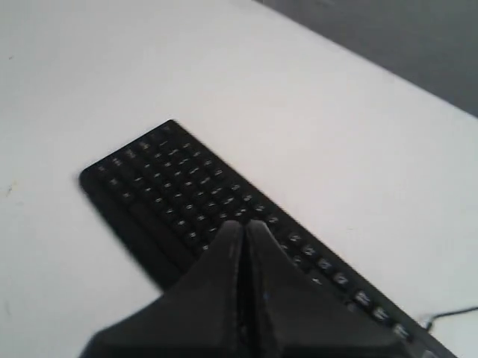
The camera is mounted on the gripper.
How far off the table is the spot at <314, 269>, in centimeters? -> 2.5
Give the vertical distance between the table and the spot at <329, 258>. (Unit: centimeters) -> 2.4
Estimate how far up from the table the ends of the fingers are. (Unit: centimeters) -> 24.6
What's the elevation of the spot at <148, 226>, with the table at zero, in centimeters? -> 1.9
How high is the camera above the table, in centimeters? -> 35.9
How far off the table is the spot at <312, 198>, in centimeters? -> 0.0
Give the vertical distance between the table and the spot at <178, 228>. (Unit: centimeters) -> 2.1
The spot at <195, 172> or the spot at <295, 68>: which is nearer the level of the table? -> spot at <295, 68>
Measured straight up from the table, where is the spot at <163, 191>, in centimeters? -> 2.1
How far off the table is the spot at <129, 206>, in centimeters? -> 1.8
